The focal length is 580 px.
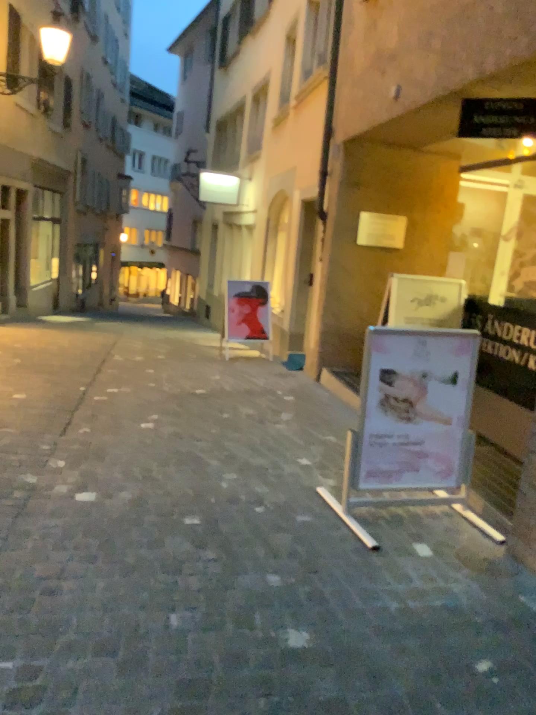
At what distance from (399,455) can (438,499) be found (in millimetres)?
414

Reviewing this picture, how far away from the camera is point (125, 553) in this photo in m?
2.53

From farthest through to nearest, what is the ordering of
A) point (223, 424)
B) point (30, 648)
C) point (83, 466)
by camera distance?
point (223, 424)
point (83, 466)
point (30, 648)

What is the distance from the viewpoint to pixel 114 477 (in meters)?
3.35

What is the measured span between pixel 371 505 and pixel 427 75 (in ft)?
9.56

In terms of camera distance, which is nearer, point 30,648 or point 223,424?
point 30,648

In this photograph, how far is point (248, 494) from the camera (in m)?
3.26

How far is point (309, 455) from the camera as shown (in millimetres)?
3971

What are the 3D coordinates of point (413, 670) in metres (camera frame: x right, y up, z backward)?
(0.48, -1.06, -1.94)

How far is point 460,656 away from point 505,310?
303 cm

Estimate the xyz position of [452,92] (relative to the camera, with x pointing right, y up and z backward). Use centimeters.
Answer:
(119, 166, -377)

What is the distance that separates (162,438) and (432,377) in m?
1.96

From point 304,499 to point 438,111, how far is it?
2.91 m

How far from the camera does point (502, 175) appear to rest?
455 centimetres

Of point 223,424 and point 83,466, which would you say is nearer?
point 83,466

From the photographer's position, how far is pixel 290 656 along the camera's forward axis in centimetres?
196

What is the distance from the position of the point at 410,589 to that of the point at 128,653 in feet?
3.83

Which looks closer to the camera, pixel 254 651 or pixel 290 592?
pixel 254 651

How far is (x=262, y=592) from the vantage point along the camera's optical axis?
2326 mm

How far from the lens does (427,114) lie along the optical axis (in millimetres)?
4320

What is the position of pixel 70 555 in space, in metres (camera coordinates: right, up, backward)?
(-0.84, -0.87, -2.48)

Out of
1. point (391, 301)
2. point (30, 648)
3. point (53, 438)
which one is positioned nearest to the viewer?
point (30, 648)

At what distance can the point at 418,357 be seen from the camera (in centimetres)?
307
